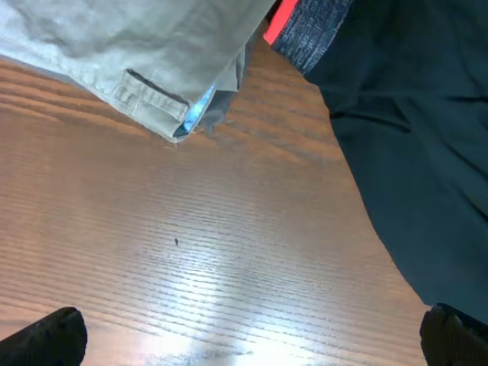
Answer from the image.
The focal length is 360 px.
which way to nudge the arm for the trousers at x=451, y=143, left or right From what I can see, right.
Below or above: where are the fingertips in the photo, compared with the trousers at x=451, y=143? The fingertips appear below the trousers at x=451, y=143 in the photo.
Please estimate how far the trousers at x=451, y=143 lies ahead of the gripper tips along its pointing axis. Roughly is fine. 22 cm from the fingertips.
